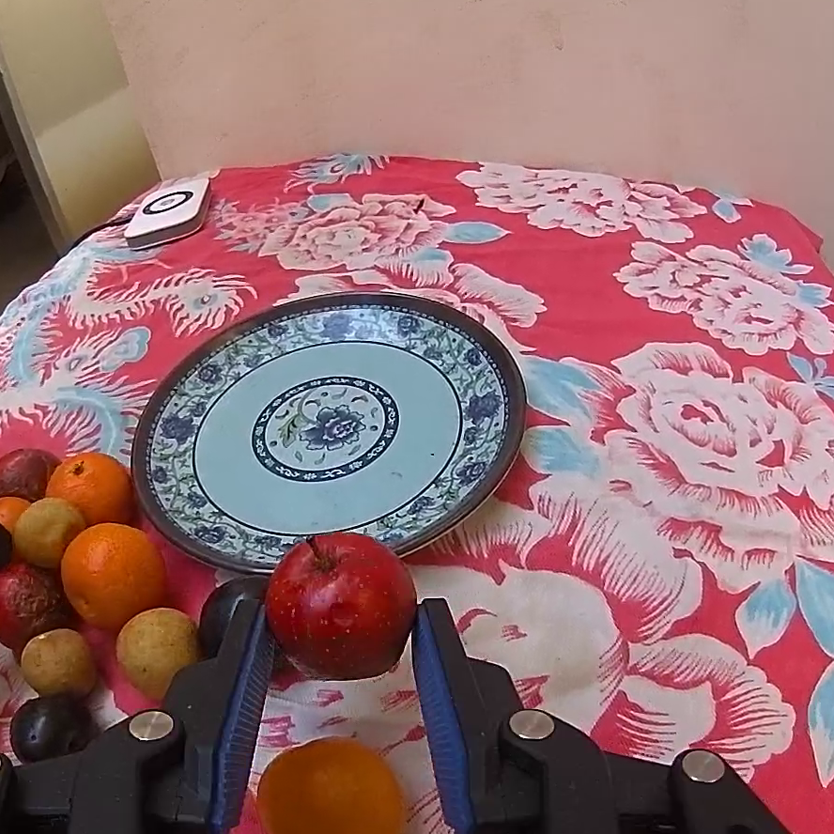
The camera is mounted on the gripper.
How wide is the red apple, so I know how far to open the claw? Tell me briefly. Maybe 3.0 cm.
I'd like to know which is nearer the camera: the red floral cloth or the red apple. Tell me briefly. It looks like the red apple is nearer.
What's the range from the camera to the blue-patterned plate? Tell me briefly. Approximately 24.3 cm.
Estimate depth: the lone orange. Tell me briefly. Its depth is about 11.0 cm.
